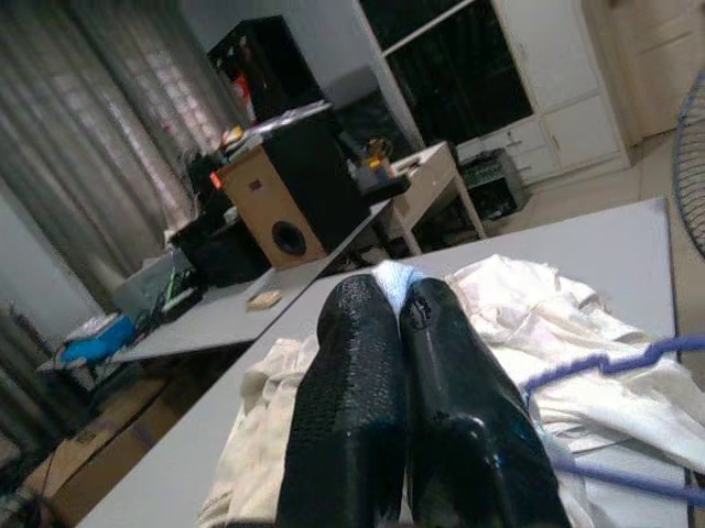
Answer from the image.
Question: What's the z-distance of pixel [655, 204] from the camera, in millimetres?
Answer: 631mm.

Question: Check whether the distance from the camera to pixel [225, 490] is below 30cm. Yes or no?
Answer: No.

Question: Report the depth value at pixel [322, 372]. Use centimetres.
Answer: 6.9cm.

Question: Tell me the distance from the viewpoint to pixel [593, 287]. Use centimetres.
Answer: 52.8cm.

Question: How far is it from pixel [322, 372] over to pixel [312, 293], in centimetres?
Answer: 93.6cm.

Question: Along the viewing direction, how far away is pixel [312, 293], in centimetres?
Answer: 99.9cm.

